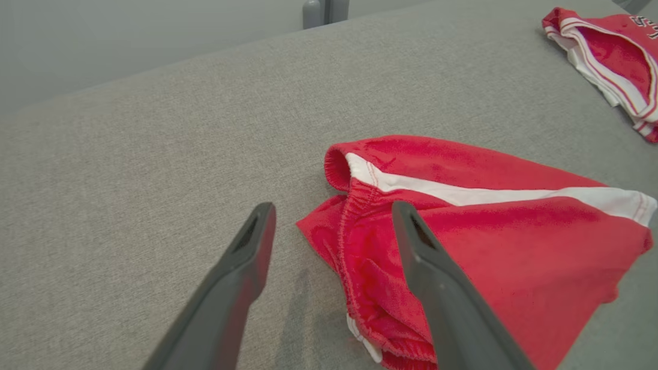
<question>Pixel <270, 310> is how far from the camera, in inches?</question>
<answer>Roughly 8.2 inches.</answer>
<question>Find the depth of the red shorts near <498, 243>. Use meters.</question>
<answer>Roughly 0.193 meters.</answer>
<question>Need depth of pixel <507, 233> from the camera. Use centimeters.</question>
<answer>Roughly 19.9 centimeters.</answer>
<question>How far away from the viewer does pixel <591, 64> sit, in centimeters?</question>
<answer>Roughly 34.2 centimeters.</answer>
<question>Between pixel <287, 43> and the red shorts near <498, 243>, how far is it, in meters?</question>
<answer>Roughly 0.311 meters.</answer>
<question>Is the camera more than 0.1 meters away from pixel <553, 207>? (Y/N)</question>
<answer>Y.</answer>
